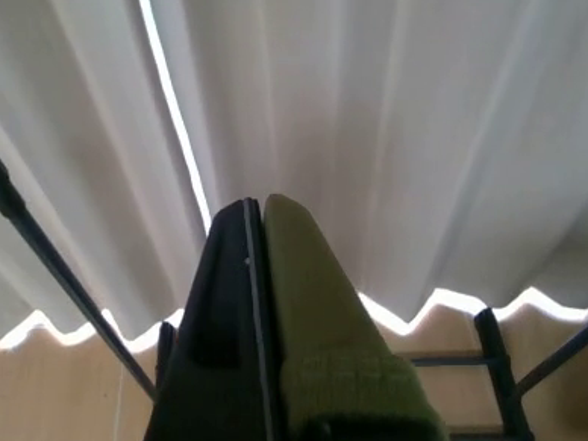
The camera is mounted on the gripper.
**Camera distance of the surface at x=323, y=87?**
59.6 centimetres

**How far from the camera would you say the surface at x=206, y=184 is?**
72.3 centimetres

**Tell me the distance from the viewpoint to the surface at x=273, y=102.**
65.5 centimetres

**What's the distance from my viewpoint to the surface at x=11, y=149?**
60.7 centimetres

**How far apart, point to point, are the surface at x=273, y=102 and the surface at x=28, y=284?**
67.4 centimetres

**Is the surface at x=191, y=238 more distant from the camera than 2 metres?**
no

